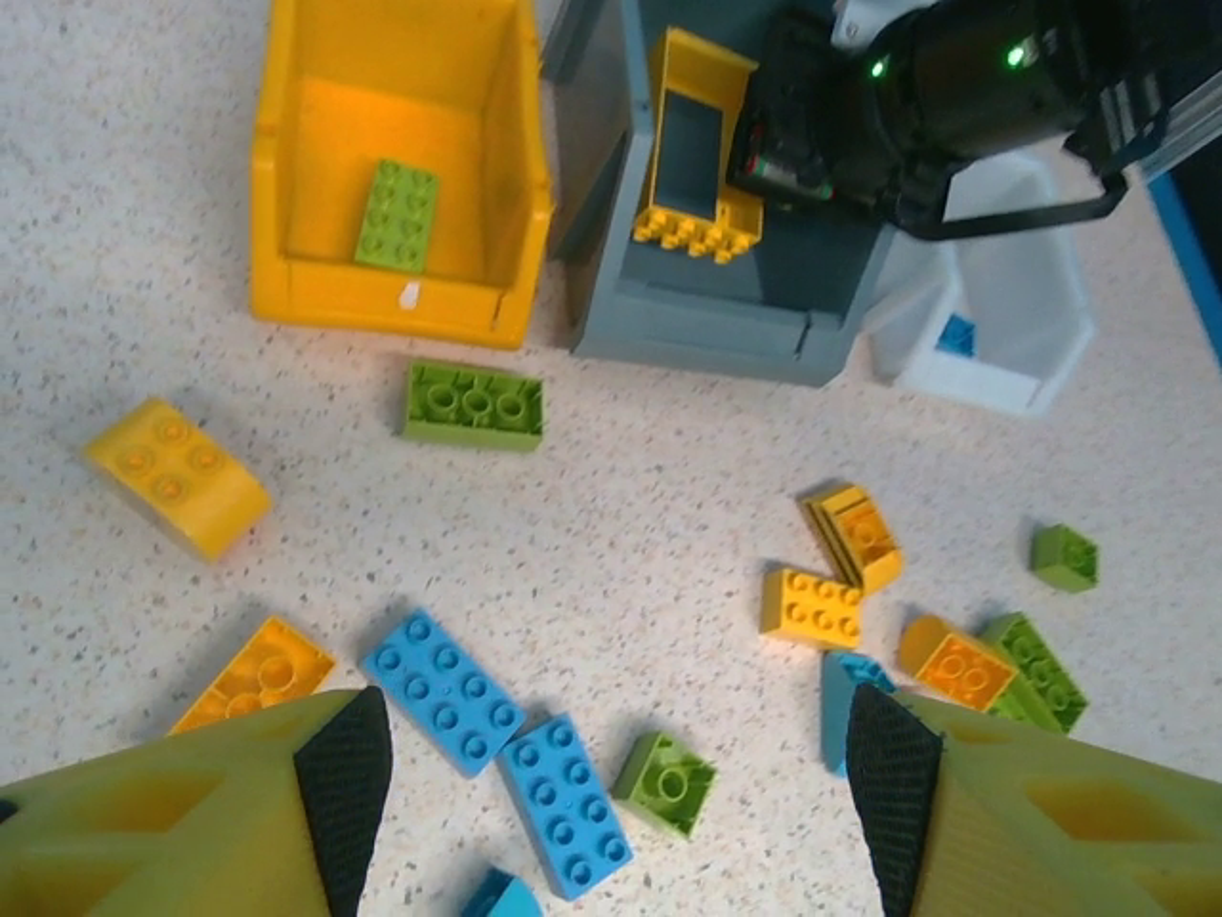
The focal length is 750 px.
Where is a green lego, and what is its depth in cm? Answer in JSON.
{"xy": [663, 782], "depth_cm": 32.0}
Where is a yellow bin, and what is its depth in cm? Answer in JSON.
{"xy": [422, 85], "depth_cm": 40.7}
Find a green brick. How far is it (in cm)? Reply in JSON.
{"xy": [455, 405], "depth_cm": 34.2}
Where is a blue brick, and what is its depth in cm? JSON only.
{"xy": [461, 707], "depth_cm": 29.5}
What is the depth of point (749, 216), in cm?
37.8
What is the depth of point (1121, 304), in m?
0.638
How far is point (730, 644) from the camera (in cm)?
37.3
